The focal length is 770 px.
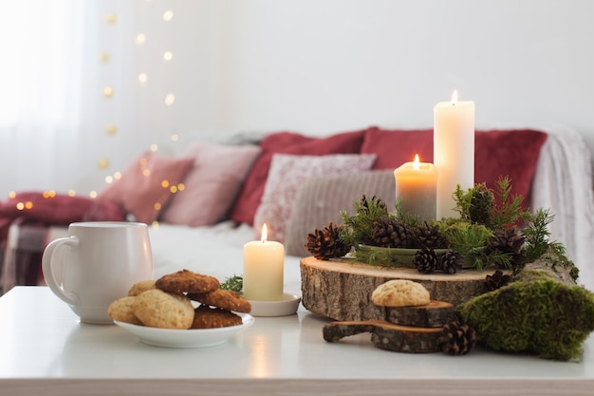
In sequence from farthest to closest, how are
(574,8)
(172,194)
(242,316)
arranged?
(172,194) → (574,8) → (242,316)

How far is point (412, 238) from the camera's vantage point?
1034mm

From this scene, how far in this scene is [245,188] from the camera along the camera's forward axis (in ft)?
10.2

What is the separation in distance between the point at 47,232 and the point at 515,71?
176cm

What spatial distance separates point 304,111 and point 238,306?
265cm

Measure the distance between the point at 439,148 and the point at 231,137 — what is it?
2421mm

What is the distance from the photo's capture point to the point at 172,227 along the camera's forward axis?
3.05m

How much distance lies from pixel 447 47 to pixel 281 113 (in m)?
1.35

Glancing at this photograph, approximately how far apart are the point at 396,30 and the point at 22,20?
7.64ft

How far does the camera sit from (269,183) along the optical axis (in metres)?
2.68

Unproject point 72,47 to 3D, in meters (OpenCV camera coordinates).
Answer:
(-1.25, -0.84, 4.29)

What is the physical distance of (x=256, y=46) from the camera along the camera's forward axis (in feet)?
13.3

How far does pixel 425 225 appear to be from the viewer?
105cm

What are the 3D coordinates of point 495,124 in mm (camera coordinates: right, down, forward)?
(575, -211, 2234)

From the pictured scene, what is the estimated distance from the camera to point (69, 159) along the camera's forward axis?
4305mm

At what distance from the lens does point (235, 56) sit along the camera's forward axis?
4.31m

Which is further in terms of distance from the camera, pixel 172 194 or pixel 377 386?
pixel 172 194

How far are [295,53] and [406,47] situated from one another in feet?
3.05

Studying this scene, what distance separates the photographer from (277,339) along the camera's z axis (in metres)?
0.94

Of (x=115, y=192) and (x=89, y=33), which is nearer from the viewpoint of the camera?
(x=115, y=192)

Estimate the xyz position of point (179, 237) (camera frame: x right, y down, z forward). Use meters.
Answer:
(-0.39, 0.13, 2.60)

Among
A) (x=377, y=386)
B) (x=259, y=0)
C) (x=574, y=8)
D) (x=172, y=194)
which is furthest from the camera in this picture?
(x=259, y=0)

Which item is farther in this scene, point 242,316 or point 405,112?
point 405,112
